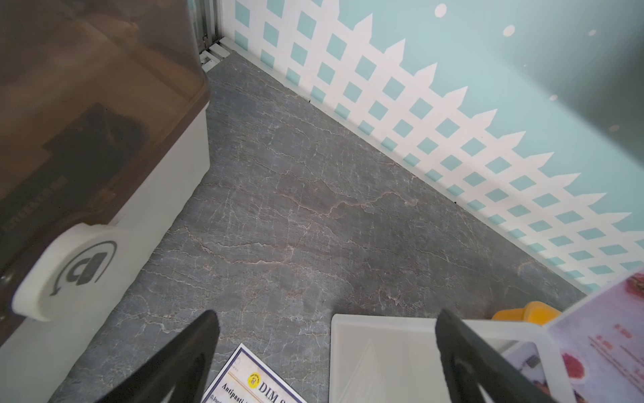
| axial distance tip to the paper located at column 247, row 382 (m) | 0.07 |
| the paper located at column 247, row 382 left/right of gripper | left |
| Vertical end effector aim correction toward the paper located at column 247, row 382 (wrist cam) | down |
